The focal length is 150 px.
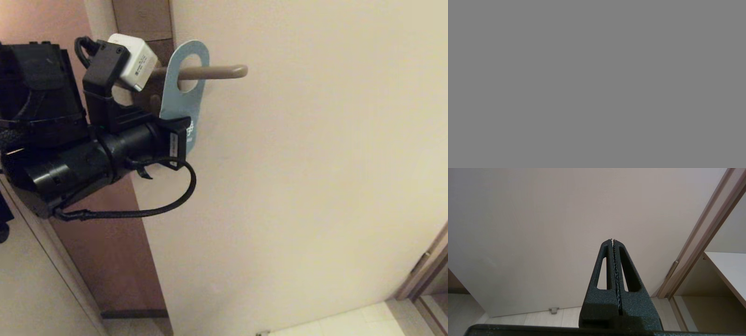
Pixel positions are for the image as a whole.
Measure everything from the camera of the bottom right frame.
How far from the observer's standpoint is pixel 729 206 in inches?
18.77

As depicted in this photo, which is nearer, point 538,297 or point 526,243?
point 526,243

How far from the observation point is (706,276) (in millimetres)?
731

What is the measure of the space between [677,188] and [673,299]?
642 millimetres

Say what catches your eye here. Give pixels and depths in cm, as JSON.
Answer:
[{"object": "door", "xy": [529, 226], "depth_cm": 47.4}]

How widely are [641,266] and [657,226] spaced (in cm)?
20.0

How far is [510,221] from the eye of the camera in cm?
45.7

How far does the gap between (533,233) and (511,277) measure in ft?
0.821

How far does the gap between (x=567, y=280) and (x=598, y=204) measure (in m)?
0.363

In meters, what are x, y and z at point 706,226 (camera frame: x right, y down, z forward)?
(0.395, -0.090, 0.534)

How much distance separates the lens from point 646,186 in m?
0.428

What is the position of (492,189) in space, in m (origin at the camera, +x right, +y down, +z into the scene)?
(-0.272, -0.161, 0.396)

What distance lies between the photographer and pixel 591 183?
0.410 m

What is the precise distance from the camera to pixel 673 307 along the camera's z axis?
81.5 centimetres

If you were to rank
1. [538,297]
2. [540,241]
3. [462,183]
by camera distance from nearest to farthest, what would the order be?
[462,183]
[540,241]
[538,297]

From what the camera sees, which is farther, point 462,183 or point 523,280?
point 523,280

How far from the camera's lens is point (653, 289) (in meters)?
0.794

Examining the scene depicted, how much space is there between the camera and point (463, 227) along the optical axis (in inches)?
18.10
